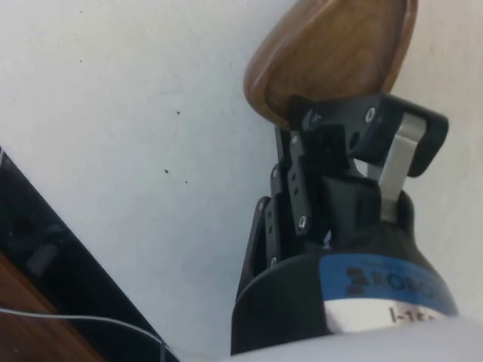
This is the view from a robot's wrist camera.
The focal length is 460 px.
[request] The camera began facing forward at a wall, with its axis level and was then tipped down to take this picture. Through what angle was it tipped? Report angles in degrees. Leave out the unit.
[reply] 48
